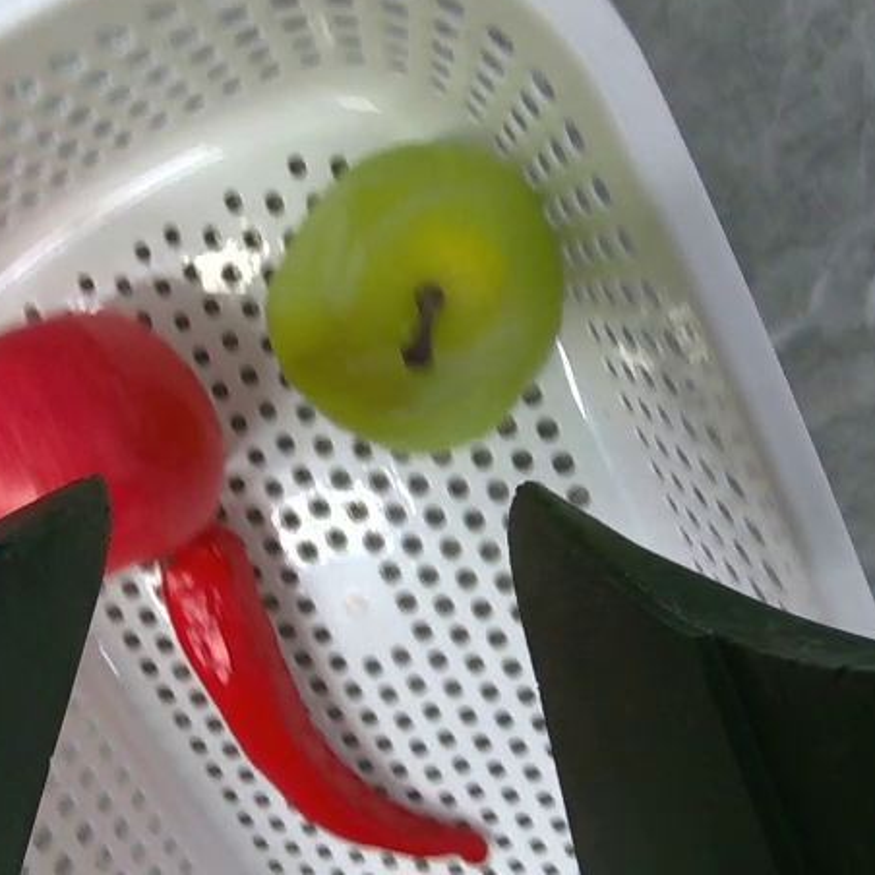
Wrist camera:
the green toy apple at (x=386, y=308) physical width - 0.064 meters.
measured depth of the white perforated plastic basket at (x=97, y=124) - 0.189 meters.
